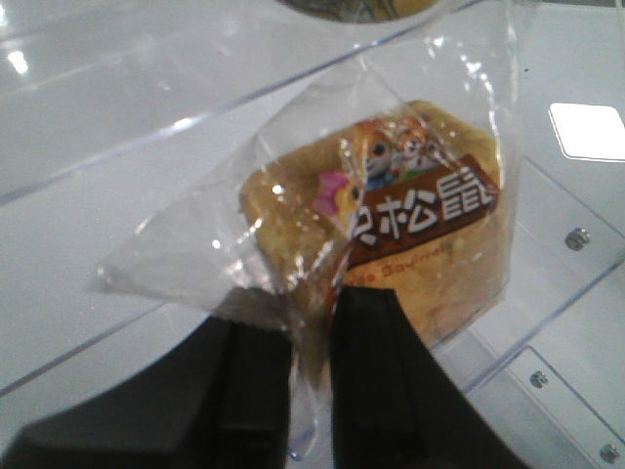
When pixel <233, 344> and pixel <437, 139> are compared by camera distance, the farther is pixel <437, 139>.
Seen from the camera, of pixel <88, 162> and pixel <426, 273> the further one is pixel <88, 162>.
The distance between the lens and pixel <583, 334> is 29 centimetres.
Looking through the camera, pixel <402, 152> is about 14 centimetres away.
